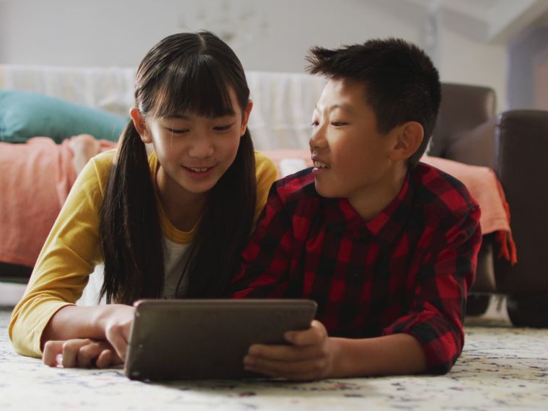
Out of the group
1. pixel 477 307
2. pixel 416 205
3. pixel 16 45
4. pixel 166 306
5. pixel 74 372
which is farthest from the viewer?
pixel 16 45

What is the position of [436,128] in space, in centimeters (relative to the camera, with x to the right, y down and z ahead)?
(58, -27, 238)

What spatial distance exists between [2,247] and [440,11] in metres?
4.74

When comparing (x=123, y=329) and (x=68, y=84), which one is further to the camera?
(x=68, y=84)

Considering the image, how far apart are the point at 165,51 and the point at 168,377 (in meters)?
0.49

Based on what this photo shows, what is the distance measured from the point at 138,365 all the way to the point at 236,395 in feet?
0.38

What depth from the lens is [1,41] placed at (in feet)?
18.4

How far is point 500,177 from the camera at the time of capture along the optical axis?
172cm

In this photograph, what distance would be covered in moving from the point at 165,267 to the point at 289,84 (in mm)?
1510

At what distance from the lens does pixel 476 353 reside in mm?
1124

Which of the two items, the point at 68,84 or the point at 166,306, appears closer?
the point at 166,306

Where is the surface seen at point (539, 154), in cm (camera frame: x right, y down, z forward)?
(68, -13, 171)

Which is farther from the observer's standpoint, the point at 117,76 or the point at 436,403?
the point at 117,76

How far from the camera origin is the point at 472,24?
545 centimetres

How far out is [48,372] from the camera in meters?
0.77

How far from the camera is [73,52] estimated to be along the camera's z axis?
18.6 ft

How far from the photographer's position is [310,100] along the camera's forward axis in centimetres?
247

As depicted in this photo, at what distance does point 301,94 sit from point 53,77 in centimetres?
91

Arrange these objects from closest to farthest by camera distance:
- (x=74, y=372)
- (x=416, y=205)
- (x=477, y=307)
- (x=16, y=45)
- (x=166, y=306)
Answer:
(x=166, y=306)
(x=74, y=372)
(x=416, y=205)
(x=477, y=307)
(x=16, y=45)

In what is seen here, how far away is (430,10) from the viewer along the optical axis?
5876 millimetres

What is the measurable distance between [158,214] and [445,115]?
1.58 m

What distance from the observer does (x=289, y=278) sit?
104cm

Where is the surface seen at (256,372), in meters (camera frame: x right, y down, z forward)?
(-0.02, 0.18, 0.73)
